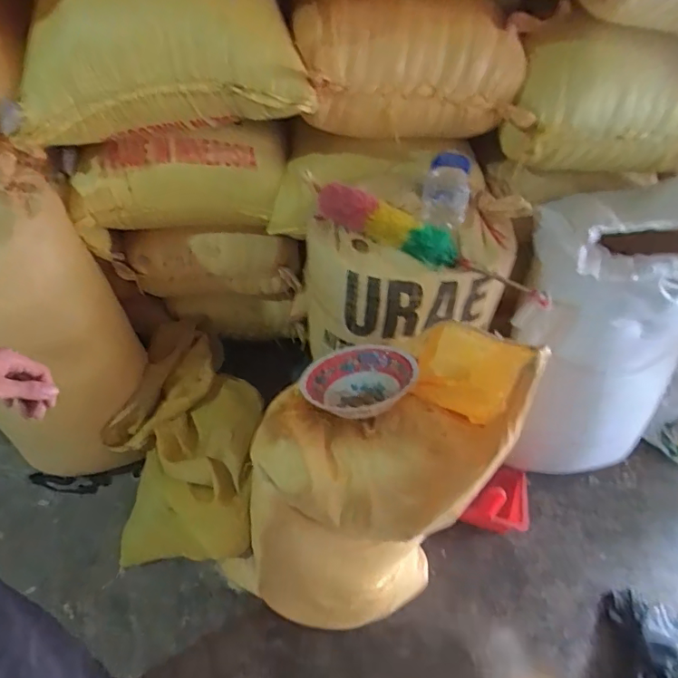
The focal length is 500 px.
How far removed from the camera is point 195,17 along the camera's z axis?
76.8 centimetres

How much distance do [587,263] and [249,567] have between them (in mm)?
1057

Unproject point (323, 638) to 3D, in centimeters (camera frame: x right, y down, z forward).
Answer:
(-3.7, 69.3, 116.3)

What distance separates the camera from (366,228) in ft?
3.05

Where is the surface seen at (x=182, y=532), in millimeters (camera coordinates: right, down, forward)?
(-373, 461, 1197)

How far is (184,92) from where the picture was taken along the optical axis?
2.754 ft

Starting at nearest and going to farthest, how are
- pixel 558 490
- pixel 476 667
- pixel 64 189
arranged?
pixel 64 189
pixel 476 667
pixel 558 490

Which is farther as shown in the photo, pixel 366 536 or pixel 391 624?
pixel 391 624

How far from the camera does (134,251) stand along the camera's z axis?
1.23 meters

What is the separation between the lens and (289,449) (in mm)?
923

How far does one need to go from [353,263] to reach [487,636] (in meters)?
0.96

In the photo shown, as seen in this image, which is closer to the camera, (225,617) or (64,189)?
(64,189)

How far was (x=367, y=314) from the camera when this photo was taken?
38.85 inches

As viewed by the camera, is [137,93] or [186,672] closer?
[137,93]

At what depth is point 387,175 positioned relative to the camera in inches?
41.29

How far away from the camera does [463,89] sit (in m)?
0.95

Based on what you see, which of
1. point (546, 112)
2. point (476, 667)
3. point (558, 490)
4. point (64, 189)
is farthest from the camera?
point (558, 490)

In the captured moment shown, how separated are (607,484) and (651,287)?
29.77 inches

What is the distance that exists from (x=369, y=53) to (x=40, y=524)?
1.36 metres

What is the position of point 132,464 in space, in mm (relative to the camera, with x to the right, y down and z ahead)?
(-574, 349, 1398)

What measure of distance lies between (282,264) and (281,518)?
25.16 inches

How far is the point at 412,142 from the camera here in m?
0.99

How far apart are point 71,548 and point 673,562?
153.2cm
